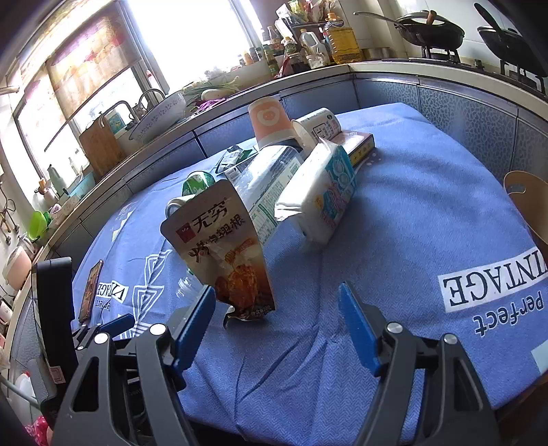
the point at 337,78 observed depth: 73.2 cm
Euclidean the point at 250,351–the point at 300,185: 15.6 cm
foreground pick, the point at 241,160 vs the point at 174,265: The point at 174,265
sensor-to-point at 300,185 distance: 18.7 cm
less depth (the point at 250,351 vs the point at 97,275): The point at 250,351
